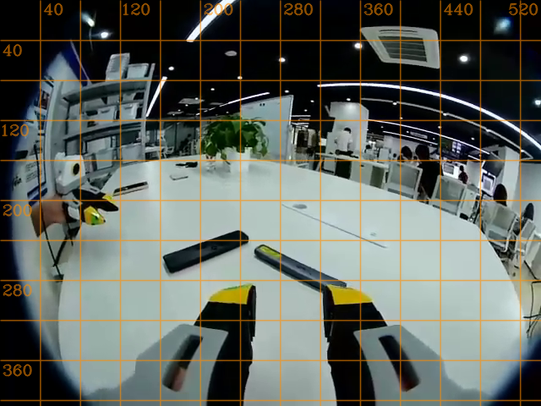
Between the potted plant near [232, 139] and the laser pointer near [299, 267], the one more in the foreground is the laser pointer.
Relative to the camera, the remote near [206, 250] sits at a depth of 25.1 cm.
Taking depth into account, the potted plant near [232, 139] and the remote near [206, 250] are 61.0 cm apart.
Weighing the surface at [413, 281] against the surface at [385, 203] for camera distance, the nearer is the surface at [413, 281].
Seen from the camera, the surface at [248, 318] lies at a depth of 7.5 cm.
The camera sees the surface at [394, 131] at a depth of 506.5 cm.
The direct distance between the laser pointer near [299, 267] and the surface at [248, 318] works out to 17.0 cm.
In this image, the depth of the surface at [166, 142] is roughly 478.2 cm.
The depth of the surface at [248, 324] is 7.1 cm.
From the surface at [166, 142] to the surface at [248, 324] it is 663.7 cm.
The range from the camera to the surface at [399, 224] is 44.1 cm.
